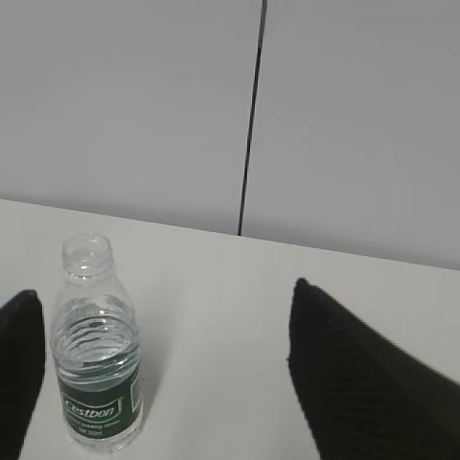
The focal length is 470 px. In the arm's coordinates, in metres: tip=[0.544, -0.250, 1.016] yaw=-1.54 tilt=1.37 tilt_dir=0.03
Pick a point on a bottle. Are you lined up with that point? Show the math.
Bottle: pixel (94, 328)
Going straight down, the gripper lands: below the picture
Gap right in the picture ~ -0.041 m
Gap up in the picture ~ 0.115 m
Picture right, in the arm's axes = (cos(yaw), sin(yaw)) = (cos(-1.54), sin(-1.54)) = (0.031, -1.000)
Picture up, in the arm's axes = (-sin(yaw), cos(yaw)) = (1.000, 0.031)
Move = gap right * picture right + gap up * picture up = -0.041 * (0.031, -1.000) + 0.115 * (1.000, 0.031) = (0.114, 0.045) m
New position = tip + move = (0.544, -0.250) + (0.114, 0.045) = (0.658, -0.205) m
Length of the move = sqrt(0.114**2 + 0.045**2) = 0.123 m
Lined up (within 0.02 m)? 0.123 >= 0.02, so no
